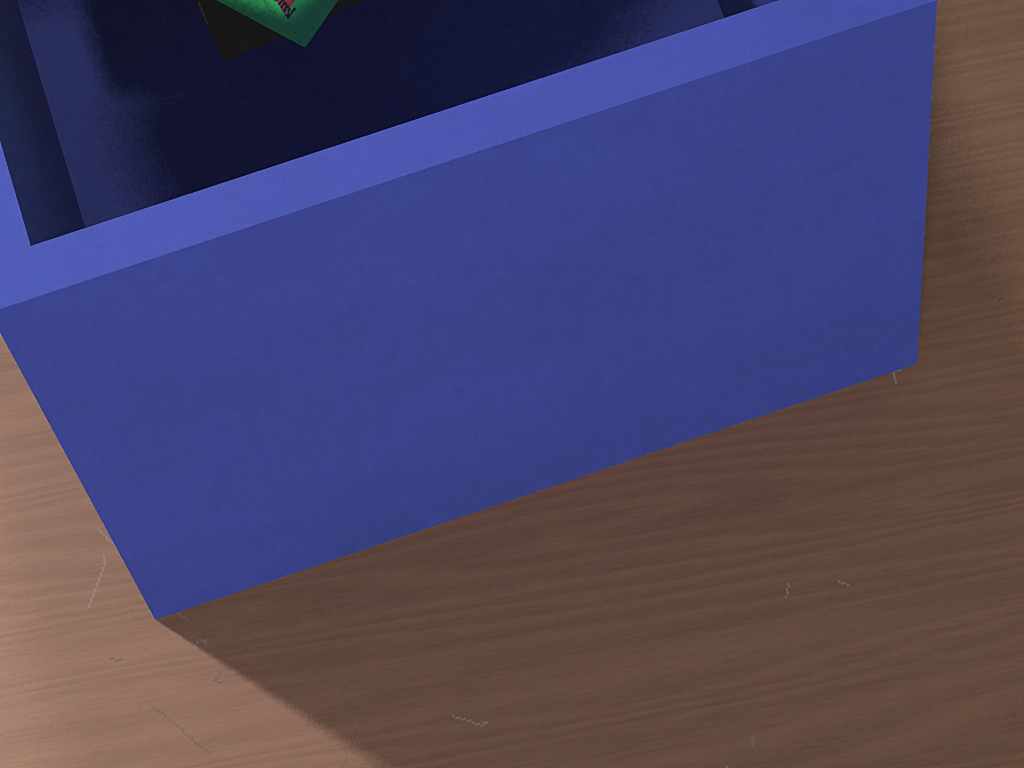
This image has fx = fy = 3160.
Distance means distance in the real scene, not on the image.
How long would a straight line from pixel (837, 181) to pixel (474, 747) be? about 168 mm
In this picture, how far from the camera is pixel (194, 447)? about 706 mm
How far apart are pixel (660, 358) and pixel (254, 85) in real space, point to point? about 160 mm
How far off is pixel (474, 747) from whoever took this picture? about 759 mm
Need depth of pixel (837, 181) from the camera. about 692 mm
